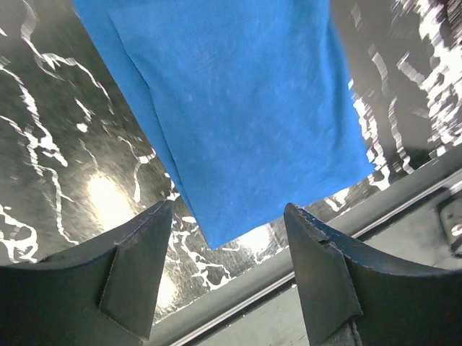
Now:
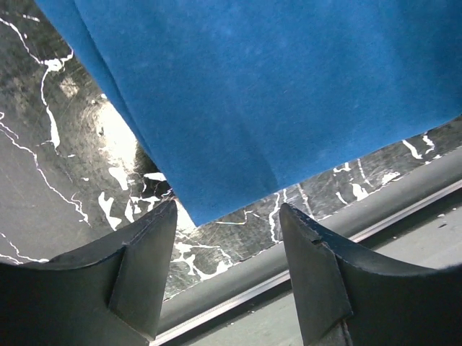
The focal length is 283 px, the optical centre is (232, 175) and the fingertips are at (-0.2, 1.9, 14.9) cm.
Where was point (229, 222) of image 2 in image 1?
[229, 248]
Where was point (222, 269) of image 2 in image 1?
[224, 281]
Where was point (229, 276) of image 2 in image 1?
[228, 289]
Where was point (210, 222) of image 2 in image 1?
[218, 248]
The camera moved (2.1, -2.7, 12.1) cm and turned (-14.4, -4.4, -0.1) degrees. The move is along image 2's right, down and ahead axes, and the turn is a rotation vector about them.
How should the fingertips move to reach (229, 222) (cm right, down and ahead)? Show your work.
In image 1: (229, 248)
Lens distortion: small
Without the rotation = (229, 248) rotated by (14.4, 4.4, 0.1) degrees = (251, 175)
Disparity in y = 175 - 222 = -47 px
Pixels from centre = 175 - 175 = 0 px
Depth = (focal length * move down - pixels from centre * move ahead) / disparity = (283 * (-2.7) - 0 * 12.1) / (-47) = (-764.1 - 0) / (-47) = -764.1 / (-47) = 16.3 cm
Right of the camera = (x - centre x) * depth / focal length = (229 - 232) * 16.3 / 283 = -0.2 cm
Down from the camera = (y - centre y) * depth / focal length = (222 - 175) * 16.3 / 283 = 2.7 cm
Offset = (right, down, depth) - fingertips = (-0.2, 2.7, 16.3) - (-0.2, 1.9, 14.9) = (0.0, 0.8, 1.4) cm
Would the fingertips close on that exact spot? maybe
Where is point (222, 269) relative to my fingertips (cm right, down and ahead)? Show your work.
In image 1: (224, 281)
Lens distortion: small
Without the rotation = (224, 281) rotated by (14.4, 4.4, 0.1) degrees = (246, 205)
Disparity in y = 205 - 269 = -64 px
Pixels from centre = 205 - 175 = 30 px
Depth = (focal length * move down - pixels from centre * move ahead) / disparity = (283 * (-2.7) - 30 * 12.1) / (-64) = (-764.1 - 363) / (-64) = -1127.1 / (-64) = 17.6 cm
Right of the camera = (x - centre x) * depth / focal length = (222 - 232) * 17.6 / 283 = -0.6 cm
Down from the camera = (y - centre y) * depth / focal length = (269 - 175) * 17.6 / 283 = 5.8 cm
Offset = (right, down, depth) - fingertips = (-0.6, 5.8, 17.6) - (-0.2, 1.9, 14.9) = (-0.4, 3.9, 2.7) cm
Would the fingertips close on that exact spot? no
